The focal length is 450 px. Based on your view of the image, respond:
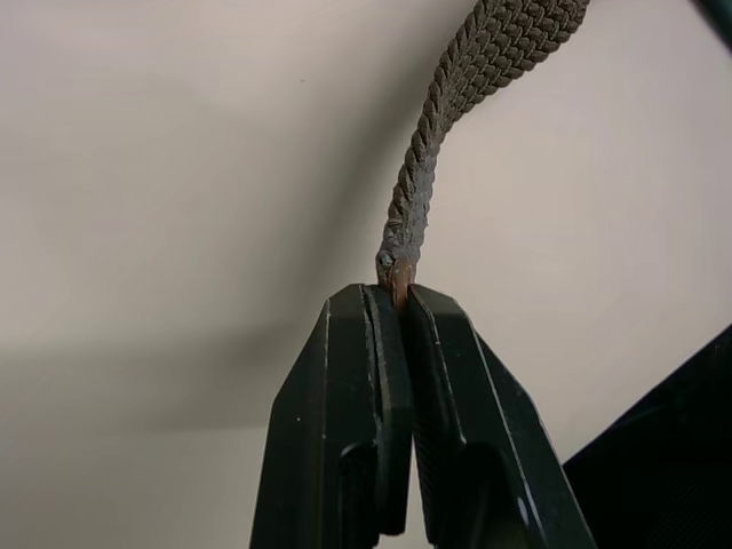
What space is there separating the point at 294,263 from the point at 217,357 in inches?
1.33

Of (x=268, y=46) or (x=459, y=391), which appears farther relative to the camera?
(x=268, y=46)

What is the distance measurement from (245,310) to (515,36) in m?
0.108

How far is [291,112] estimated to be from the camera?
0.124 m

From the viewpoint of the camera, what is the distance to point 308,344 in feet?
0.233

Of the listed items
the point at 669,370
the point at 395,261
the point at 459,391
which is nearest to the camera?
the point at 459,391

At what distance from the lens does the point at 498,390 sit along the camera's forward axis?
0.064 meters

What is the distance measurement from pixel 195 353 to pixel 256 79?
76 millimetres

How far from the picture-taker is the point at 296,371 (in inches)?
2.65

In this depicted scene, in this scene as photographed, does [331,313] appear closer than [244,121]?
Yes

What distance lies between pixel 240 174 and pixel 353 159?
0.033m

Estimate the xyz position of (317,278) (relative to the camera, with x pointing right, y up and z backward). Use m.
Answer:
(-0.014, -0.002, -0.134)

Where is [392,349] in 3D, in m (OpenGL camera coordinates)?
(0.004, -0.012, -0.069)

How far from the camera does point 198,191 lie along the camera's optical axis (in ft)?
0.393

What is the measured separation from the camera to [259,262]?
0.419 ft

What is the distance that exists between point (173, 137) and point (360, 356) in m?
0.084

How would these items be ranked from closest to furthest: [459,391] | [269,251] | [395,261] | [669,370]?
[459,391]
[395,261]
[269,251]
[669,370]

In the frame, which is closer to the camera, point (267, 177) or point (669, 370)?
point (267, 177)

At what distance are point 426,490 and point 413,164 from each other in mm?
69

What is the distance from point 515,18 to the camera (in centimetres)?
12.3

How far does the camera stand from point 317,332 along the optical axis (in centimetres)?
7.3

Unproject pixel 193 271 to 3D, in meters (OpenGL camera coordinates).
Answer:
(-0.046, 0.000, -0.122)

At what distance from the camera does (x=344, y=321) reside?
0.073 meters
